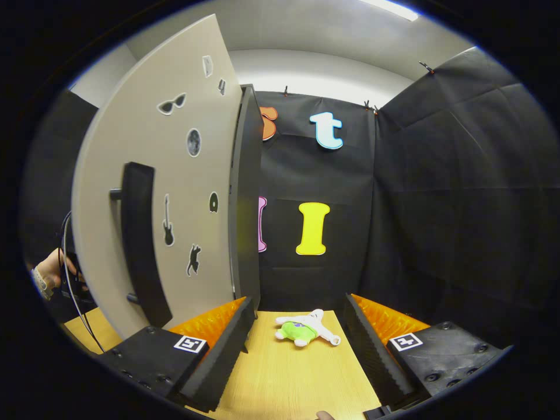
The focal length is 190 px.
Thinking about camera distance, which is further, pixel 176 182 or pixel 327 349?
pixel 327 349

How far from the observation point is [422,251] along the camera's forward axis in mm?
232

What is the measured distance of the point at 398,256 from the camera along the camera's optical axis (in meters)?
0.290

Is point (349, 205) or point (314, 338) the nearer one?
point (314, 338)

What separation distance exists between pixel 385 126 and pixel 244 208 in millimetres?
375

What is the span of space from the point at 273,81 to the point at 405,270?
0.571m

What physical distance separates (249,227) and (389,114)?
1.310 feet

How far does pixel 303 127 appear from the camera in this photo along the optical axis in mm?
373

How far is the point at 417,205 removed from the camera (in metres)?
0.254

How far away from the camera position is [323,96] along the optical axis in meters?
0.384

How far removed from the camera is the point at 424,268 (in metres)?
0.220

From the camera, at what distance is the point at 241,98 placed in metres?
0.171

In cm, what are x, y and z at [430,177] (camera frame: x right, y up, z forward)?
(23.6, 6.1, 22.4)

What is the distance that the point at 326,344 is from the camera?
8.56 inches

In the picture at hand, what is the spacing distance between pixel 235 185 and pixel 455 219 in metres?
0.284

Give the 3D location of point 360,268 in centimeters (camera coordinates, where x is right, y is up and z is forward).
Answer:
(18.1, -15.3, 38.3)

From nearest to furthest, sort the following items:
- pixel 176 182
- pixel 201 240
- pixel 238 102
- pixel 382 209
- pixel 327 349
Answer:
pixel 176 182, pixel 201 240, pixel 238 102, pixel 327 349, pixel 382 209

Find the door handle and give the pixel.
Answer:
(141, 245)
